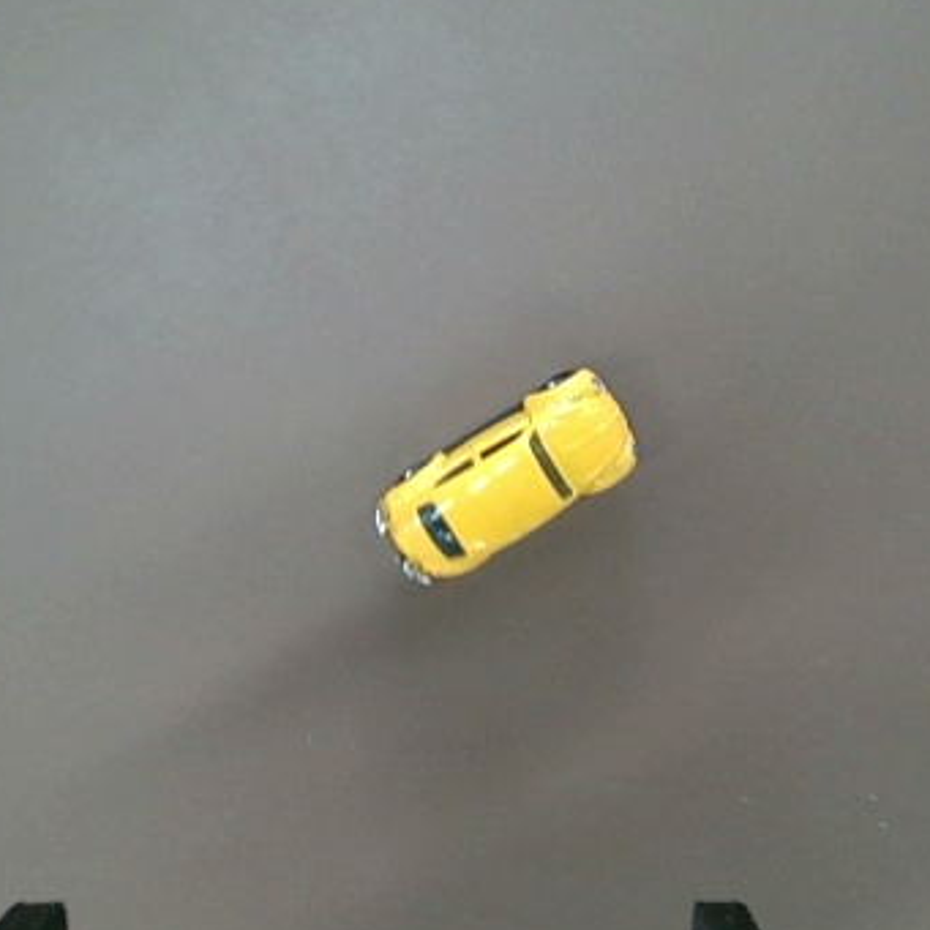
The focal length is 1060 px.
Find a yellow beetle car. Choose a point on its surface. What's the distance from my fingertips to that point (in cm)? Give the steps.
Where the fingertips would meet: pixel (384, 921), depth ≈ 16.4 cm
Yellow beetle car: pixel (560, 448), depth ≈ 42.1 cm
Forward = object depth − fingertip depth = 42.1 − 16.4 = 25.7 cm
Right of the fingertips ≈ 5.4 cm
Down from the fingertips ≈ -9.1 cm
Total distance = √(forward² + right² + down²) = √(25.7² + 5.4² + (-9.1)²) = 27.8 cm
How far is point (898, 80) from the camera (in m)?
0.424
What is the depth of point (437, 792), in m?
0.478
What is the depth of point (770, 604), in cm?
47.0
